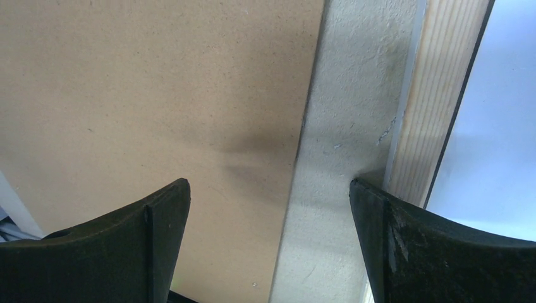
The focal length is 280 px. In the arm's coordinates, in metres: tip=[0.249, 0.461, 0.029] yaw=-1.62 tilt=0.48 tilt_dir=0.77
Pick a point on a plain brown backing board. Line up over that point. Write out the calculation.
Plain brown backing board: pixel (153, 88)
Where the gripper would land: (280, 167)
Error right in the picture ≈ -0.079 m
Error up in the picture ≈ 0.040 m
Picture right, in the arm's axes = (cos(yaw), sin(yaw)) = (cos(-1.62), sin(-1.62)) = (-0.049, -0.999)
Picture up, in the arm's axes = (-sin(yaw), cos(yaw)) = (0.999, -0.049)
Move = error right × picture right + error up × picture up = -0.079 × (-0.049, -0.999) + 0.040 × (0.999, -0.049) = (0.044, 0.077) m
Target = tip + move = (0.249, 0.461) + (0.044, 0.077) = (0.293, 0.538) m
Distance to move = √(0.044² + 0.077²) = 0.089 m
Already lined up (within 0.02 m)? 0.089 ≥ 0.02, so no
